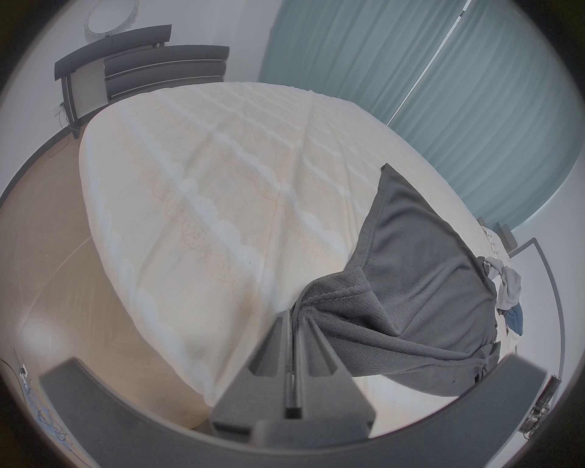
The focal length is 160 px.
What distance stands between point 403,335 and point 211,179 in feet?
0.730

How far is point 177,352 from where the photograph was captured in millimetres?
66

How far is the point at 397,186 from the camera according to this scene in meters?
0.235

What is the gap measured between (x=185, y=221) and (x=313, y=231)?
0.342 feet

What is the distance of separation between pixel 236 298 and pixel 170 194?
9.9 cm

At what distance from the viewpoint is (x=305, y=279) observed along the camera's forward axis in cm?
11.3

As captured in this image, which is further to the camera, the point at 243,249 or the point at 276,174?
the point at 276,174

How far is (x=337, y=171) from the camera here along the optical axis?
20.9cm

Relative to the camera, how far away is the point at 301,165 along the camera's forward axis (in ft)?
0.607

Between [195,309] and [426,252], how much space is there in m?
0.261

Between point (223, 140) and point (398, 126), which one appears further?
point (398, 126)

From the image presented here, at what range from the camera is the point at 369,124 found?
1.856 ft

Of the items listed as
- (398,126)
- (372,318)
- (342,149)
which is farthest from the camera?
(398,126)

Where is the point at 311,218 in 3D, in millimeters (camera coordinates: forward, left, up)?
(146, -19, 14)

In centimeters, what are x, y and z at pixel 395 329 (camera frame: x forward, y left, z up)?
(10.4, -8.7, -7.9)

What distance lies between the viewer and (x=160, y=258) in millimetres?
85

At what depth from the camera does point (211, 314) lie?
0.082 m

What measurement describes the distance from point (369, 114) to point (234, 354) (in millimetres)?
1362

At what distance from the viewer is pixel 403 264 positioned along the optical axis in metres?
0.149

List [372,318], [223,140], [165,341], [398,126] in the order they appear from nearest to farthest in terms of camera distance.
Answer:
[165,341] → [372,318] → [223,140] → [398,126]

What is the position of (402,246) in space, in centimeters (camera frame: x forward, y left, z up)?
(16.3, -13.1, -1.6)

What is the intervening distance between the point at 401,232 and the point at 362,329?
138 mm
